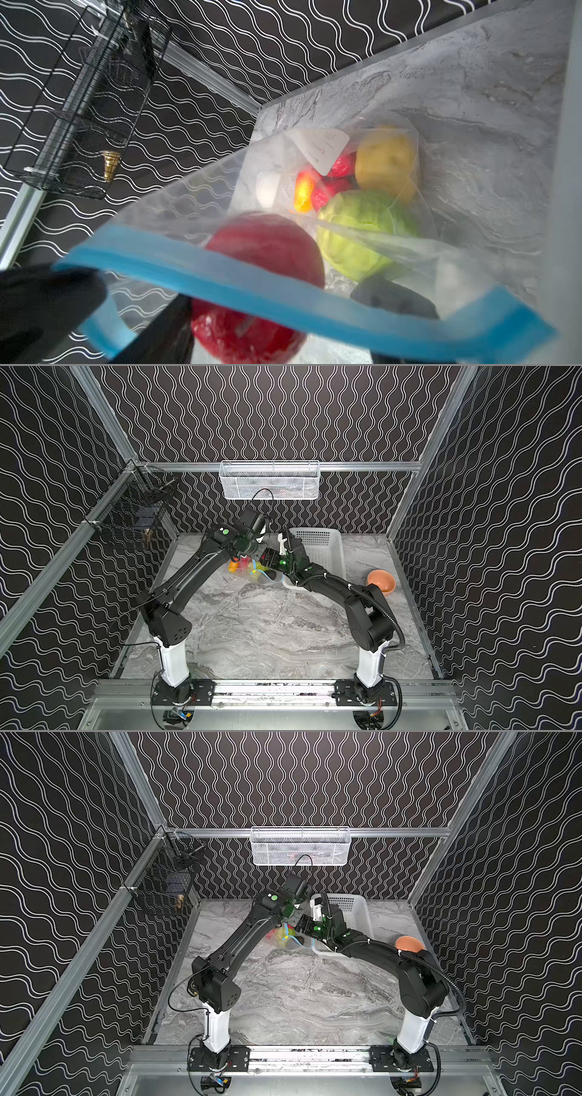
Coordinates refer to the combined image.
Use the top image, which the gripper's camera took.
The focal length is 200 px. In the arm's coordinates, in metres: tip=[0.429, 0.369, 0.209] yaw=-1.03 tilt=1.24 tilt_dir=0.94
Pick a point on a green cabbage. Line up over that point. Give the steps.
Green cabbage: at (355, 232)
Going straight down, the gripper lands at: (278, 292)
Error right in the picture ≈ -0.007 m (measured in the arm's xy plane; from this camera angle, the point appears right of the landing spot)
Error up in the picture ≈ 0.050 m
Picture right, in the arm's axes = (cos(yaw), sin(yaw)) = (cos(-1.03), sin(-1.03)) = (0.515, -0.857)
Picture up, in the arm's axes = (-sin(yaw), cos(yaw)) = (0.857, 0.515)
Move = error right × picture right + error up × picture up = -0.007 × (0.515, -0.857) + 0.050 × (0.857, 0.515) = (0.039, 0.032) m
New position = tip + move = (0.429, 0.369) + (0.039, 0.032) = (0.468, 0.401) m
Length of the move = √(0.039² + 0.032²) = 0.050 m
Lined up before the move (within 0.02 m)? 0.050 ≥ 0.02, so no
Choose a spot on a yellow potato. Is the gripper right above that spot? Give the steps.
Yellow potato: at (384, 167)
Going straight down, the gripper lands at: (278, 292)
Error right in the picture ≈ 0.024 m
Error up in the picture ≈ 0.119 m
Picture right, in the arm's axes = (cos(yaw), sin(yaw)) = (cos(-1.03), sin(-1.03)) = (0.515, -0.857)
Picture up, in the arm's axes = (-sin(yaw), cos(yaw)) = (0.857, 0.515)
Move = error right × picture right + error up × picture up = 0.024 × (0.515, -0.857) + 0.119 × (0.857, 0.515) = (0.114, 0.041) m
New position = tip + move = (0.429, 0.369) + (0.114, 0.041) = (0.543, 0.410) m
Length of the move = √(0.114² + 0.041²) = 0.121 m
Lined up (within 0.02 m)? 0.121 ≥ 0.02, so no
